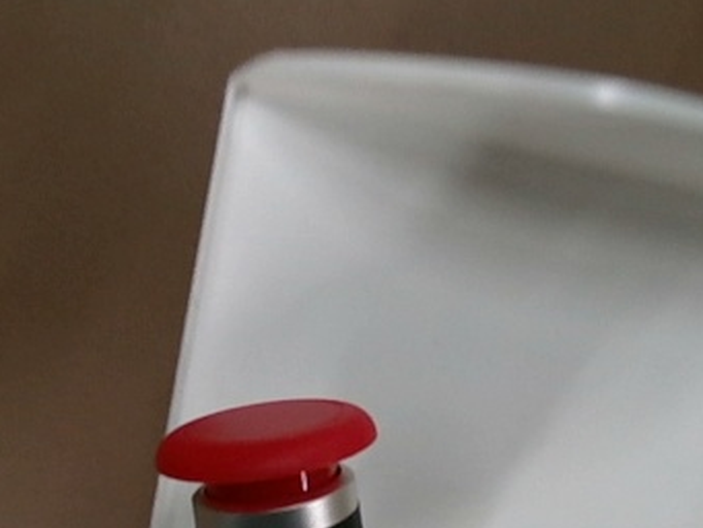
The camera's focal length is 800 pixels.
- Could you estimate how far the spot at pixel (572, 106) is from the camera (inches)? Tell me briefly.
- Looking through the camera, the spot at pixel (572, 106) is about 6.7 in away.
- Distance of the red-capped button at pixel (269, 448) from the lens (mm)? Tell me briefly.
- The z-distance from the camera to the red-capped button at pixel (269, 448) is 125 mm.
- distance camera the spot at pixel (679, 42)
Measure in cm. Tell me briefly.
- The spot at pixel (679, 42) lies at roughly 37.4 cm from the camera.
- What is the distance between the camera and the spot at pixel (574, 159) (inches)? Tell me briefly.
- The spot at pixel (574, 159) is at a depth of 8.4 in.
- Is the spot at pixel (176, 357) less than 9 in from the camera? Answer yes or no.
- no
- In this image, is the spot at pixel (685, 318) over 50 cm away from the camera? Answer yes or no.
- no
